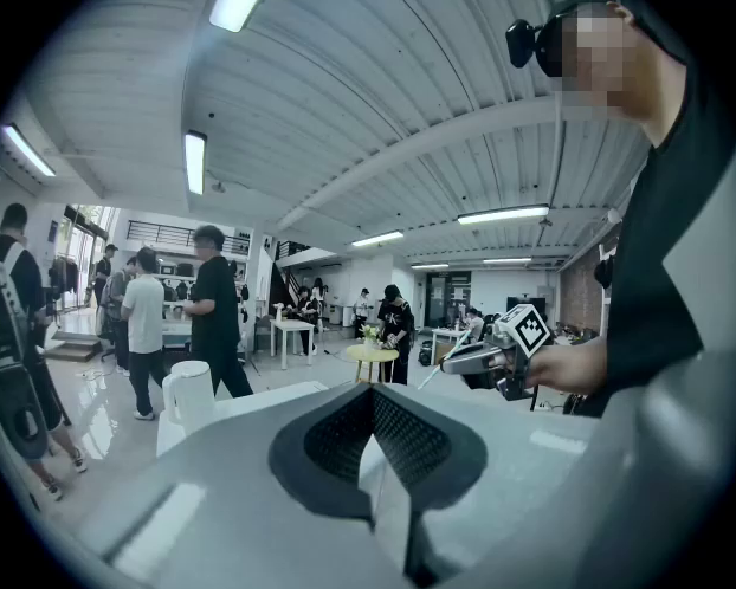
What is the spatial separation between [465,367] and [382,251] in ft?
15.986

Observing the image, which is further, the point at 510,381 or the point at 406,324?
the point at 406,324

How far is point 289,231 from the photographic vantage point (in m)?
3.931

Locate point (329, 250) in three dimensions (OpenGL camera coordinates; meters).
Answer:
(-1.043, 1.208, -4.717)

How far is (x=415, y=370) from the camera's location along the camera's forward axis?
3158 mm

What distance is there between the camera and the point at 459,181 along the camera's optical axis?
6.352 feet

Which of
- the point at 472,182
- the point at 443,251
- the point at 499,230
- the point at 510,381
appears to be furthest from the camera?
the point at 443,251

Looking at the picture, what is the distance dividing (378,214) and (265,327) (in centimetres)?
329.2

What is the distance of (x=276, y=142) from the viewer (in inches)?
56.66

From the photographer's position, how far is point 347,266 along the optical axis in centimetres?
543.7

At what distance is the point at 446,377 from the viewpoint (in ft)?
9.251

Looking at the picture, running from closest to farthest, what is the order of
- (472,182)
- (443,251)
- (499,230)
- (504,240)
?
1. (472,182)
2. (499,230)
3. (504,240)
4. (443,251)

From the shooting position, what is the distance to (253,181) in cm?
207.7

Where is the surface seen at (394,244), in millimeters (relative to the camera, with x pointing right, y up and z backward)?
(694, 1315, -4541)

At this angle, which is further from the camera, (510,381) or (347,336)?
(347,336)

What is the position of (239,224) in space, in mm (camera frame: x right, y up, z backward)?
(-2672, 1473, -3124)

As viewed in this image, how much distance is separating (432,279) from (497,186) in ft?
10.875

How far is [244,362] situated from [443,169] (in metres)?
4.116

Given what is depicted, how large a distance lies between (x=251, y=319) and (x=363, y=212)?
120.99 inches

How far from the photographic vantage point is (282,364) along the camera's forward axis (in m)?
2.704

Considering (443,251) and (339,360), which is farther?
(443,251)

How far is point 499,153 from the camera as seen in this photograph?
4.306ft

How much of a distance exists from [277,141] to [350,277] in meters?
4.113
